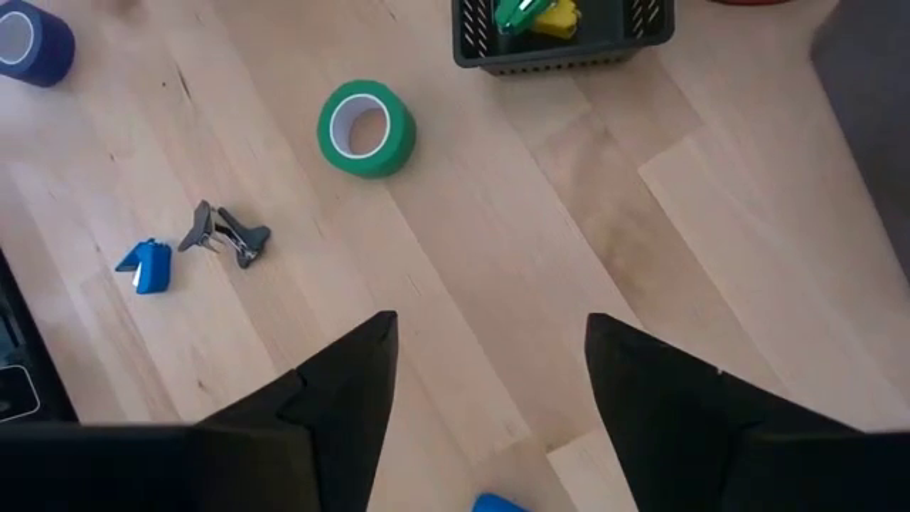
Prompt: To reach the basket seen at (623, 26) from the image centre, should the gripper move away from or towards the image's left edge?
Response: away from

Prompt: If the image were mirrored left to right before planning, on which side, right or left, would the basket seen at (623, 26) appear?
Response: left

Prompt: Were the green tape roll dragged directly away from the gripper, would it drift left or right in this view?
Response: left

